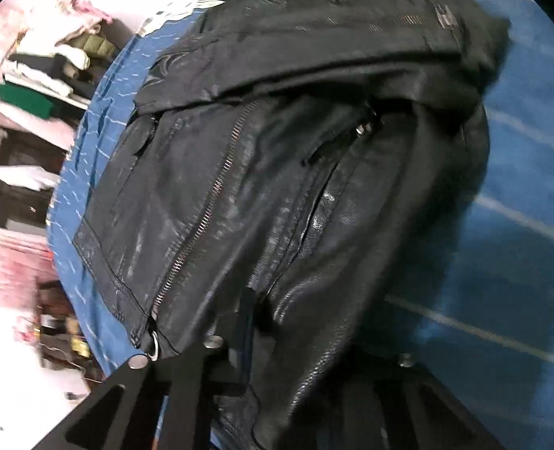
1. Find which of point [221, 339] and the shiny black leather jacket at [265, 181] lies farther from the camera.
the shiny black leather jacket at [265, 181]
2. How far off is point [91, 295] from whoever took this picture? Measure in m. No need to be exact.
0.24m
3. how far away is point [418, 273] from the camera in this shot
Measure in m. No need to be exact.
0.10m
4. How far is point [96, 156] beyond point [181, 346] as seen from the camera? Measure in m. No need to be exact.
0.22m
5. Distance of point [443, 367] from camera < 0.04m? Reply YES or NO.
NO
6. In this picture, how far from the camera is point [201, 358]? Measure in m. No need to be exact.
0.07m
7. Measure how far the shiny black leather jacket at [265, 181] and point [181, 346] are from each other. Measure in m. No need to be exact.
0.12m
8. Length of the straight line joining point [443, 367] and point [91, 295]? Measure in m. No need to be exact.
0.36m
